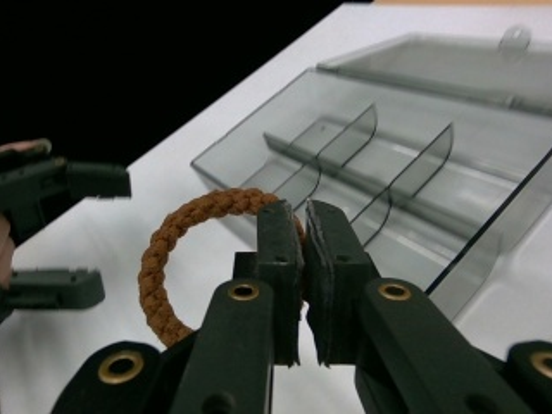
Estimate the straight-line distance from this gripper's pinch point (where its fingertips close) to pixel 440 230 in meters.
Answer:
0.12

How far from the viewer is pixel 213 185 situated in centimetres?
24.8

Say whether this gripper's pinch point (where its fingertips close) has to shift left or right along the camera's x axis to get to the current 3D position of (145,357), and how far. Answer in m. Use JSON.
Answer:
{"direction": "left", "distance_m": 0.025}

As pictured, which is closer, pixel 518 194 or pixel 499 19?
pixel 518 194

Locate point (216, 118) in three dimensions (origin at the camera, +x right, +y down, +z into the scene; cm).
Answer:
(-6.2, -9.3, 38.9)

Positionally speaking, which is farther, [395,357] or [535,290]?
[535,290]

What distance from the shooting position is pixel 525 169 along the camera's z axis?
8.12 inches

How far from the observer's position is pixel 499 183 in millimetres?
210

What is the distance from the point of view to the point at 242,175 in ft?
0.96

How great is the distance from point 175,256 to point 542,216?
22.4cm

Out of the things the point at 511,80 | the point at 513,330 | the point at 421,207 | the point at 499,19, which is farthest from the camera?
the point at 499,19

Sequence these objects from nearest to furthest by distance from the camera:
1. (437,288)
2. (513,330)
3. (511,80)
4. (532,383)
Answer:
(532,383) < (437,288) < (513,330) < (511,80)

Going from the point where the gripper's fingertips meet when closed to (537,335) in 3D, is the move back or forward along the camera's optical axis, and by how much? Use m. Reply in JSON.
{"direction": "forward", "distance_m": 0.045}

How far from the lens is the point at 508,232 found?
168mm

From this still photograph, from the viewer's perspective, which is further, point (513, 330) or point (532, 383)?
point (513, 330)

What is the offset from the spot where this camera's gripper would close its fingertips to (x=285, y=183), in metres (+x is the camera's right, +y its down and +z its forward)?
(0.001, -0.023, 0.162)

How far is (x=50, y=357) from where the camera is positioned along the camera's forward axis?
0.24 metres

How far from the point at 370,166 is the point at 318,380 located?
14.0cm

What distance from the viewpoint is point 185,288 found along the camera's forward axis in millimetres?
245

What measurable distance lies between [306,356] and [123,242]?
0.19m

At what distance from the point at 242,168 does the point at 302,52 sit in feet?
0.66

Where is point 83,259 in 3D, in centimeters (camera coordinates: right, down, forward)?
(-16.0, 4.4, 30.6)

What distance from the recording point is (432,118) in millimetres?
231

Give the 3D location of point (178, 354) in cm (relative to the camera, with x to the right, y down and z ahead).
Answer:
(-1.6, 2.4, 6.0)

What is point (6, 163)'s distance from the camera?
0.756 ft

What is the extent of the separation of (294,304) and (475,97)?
7.16 inches

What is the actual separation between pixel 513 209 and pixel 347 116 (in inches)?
6.39
